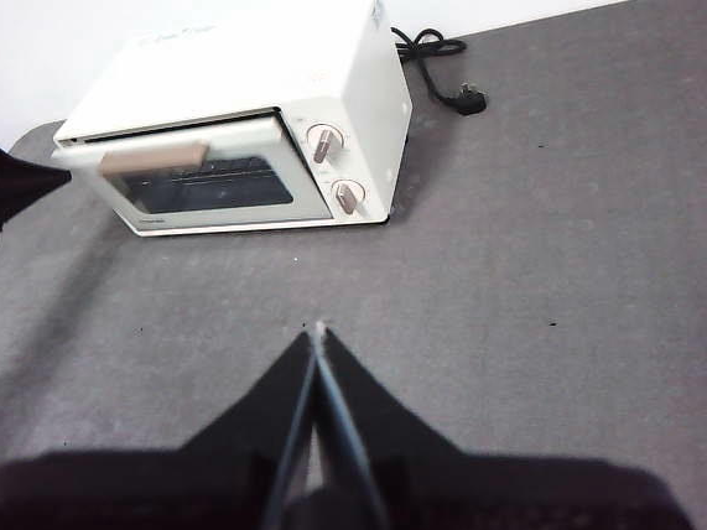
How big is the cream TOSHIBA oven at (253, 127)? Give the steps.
Real span ≈ 42.9 cm
Edge pixels: (63, 163), (409, 98)
Span in the image = √((409 - 63)² + (163 - 98)²) = 352 px
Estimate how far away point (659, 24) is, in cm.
73.4
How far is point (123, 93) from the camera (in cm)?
65.3
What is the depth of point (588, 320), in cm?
50.0
